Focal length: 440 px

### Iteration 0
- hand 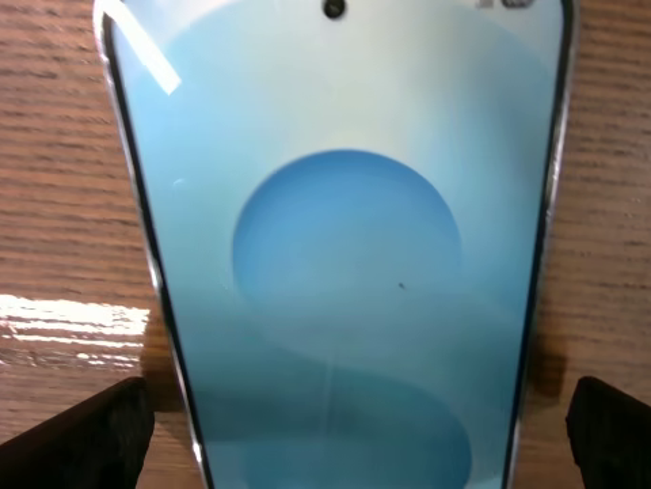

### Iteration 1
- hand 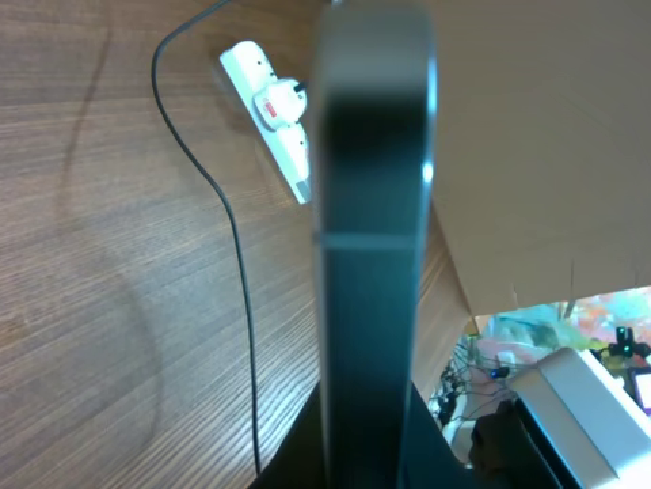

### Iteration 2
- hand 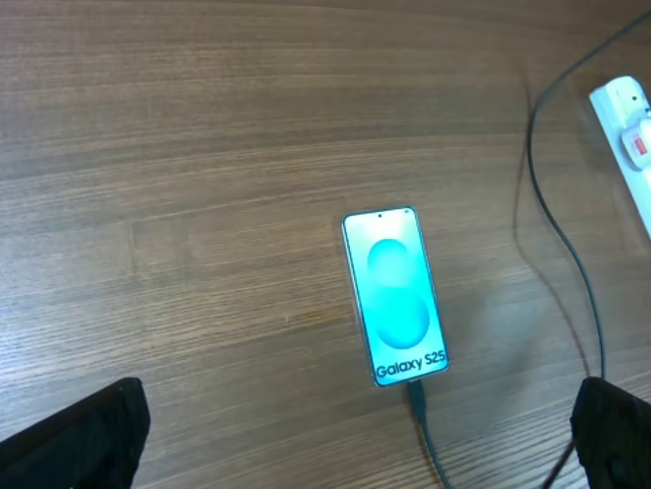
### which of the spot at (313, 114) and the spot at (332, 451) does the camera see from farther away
The spot at (313, 114) is further.

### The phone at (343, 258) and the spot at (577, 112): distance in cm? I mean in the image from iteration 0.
Best guess: 5.1 cm.

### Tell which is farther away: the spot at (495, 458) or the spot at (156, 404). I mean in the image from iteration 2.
I think the spot at (495, 458).

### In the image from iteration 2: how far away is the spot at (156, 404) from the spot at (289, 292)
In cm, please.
12.4 cm

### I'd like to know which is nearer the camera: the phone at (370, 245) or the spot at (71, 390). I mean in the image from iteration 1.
It looks like the phone at (370, 245) is nearer.

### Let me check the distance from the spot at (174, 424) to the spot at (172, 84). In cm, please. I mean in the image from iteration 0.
About 7.8 cm.

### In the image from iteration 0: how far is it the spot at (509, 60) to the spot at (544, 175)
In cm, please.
That's roughly 2.2 cm.

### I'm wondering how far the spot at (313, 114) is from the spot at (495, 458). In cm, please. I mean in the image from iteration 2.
My estimate is 34.5 cm.

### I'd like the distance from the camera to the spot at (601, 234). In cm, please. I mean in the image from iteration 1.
76.9 cm from the camera.

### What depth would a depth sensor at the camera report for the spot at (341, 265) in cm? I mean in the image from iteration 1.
About 5.0 cm from the camera.

